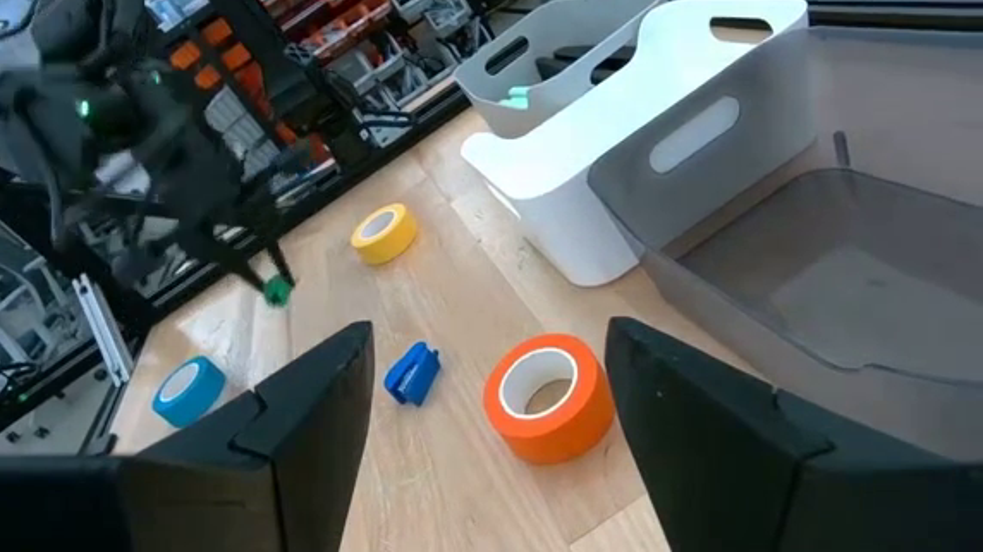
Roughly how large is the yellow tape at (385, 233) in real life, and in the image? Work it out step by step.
Physical span ≈ 6.3 cm
Edge pixels: (359, 255), (411, 213)
Span in pixels = √((411 - 359)² + (255 - 213)²) = 67 px
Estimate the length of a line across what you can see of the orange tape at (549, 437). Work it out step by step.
Physical span ≈ 6.4 cm
Edge pixels: (520, 344), (576, 456)
Span in pixels = √((576 - 520)² + (456 - 344)²) = 125 px
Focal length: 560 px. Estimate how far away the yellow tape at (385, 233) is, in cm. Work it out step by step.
Distance = focal length × physical span / span in pixels = 560 × 6.3 / 67 = 52.7 cm
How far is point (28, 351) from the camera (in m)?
3.168
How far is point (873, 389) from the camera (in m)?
0.172
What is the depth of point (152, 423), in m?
0.532
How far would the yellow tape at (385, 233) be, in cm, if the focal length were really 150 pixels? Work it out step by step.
Distance = focal length × physical span / span in pixels = 150 × 6.3 / 67 = 14.1 cm
